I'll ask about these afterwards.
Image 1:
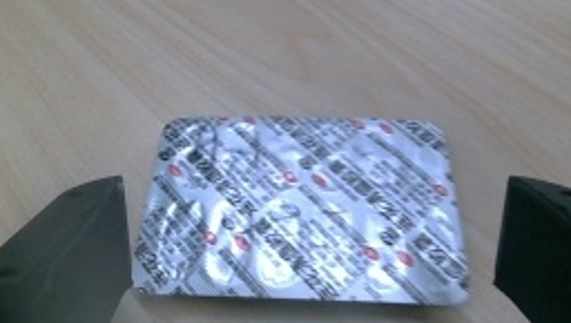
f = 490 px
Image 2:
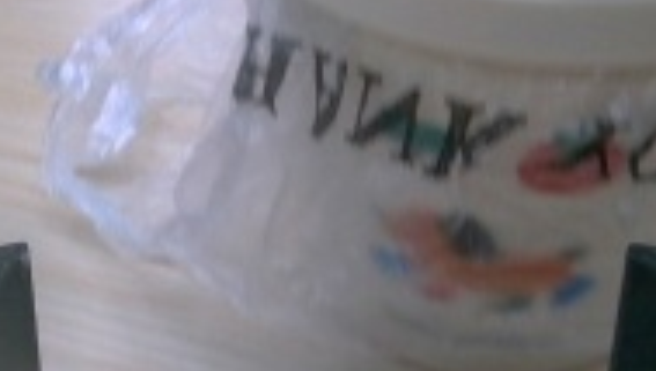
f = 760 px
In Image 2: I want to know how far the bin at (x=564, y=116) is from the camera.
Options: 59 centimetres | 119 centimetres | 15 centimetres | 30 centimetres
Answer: 15 centimetres
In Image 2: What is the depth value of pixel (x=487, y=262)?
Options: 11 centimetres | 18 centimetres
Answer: 18 centimetres
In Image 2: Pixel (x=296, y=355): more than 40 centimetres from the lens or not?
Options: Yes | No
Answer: No
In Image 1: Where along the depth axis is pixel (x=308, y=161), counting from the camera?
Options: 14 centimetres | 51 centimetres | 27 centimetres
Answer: 14 centimetres
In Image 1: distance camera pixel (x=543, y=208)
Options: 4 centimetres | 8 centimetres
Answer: 8 centimetres
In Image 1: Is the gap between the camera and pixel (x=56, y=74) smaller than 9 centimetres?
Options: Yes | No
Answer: No
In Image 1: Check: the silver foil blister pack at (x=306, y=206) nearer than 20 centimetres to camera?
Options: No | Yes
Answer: Yes
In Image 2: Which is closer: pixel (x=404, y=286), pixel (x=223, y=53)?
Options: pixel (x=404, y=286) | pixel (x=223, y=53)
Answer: pixel (x=404, y=286)
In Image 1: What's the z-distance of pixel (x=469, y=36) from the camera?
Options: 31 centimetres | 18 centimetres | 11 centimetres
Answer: 18 centimetres
